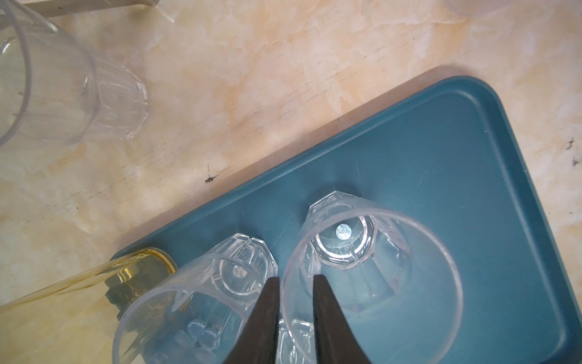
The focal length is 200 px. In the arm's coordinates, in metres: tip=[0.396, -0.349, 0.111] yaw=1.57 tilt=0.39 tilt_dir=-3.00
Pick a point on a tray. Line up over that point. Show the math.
Tray: at (429, 158)
Where the gripper would land: (299, 226)
Offset right in the picture ≈ 0.109 m
Offset up in the picture ≈ 0.056 m
Picture right, in the arm's axes = (cos(yaw), sin(yaw)) = (cos(1.57), sin(1.57)) = (0.001, 1.000)
Picture up, in the arm's axes = (-sin(yaw), cos(yaw)) = (-1.000, 0.001)
Move = offset right × picture right + offset up × picture up = 0.109 × (0.001, 1.000) + 0.056 × (-1.000, 0.001) = (-0.056, 0.109) m
New position = tip + move = (0.396, -0.349) + (-0.056, 0.109) = (0.340, -0.240) m
Distance to move = √((-0.056)² + 0.109²) = 0.123 m
Already lined up (within 0.02 m)? 0.123 ≥ 0.02, so no
